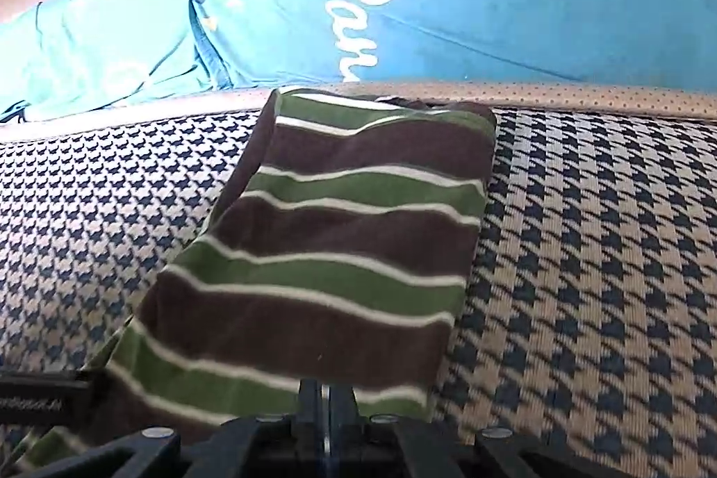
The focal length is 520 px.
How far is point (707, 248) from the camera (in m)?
0.246
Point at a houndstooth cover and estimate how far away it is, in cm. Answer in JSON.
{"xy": [668, 311], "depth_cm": 22.7}
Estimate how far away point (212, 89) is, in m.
0.532
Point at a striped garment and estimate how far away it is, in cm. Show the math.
Pixel: (328, 267)
Edge pixels: (195, 240), (463, 299)
Span in pixels = sqrt((463 - 195)**2 + (299 - 240)**2) = 274 px
Physical span ~ 16.0 cm
Depth = focal length * physical span / span in pixels = 520 * 16.0 / 274 = 30.4 cm
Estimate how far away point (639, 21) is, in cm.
35.6
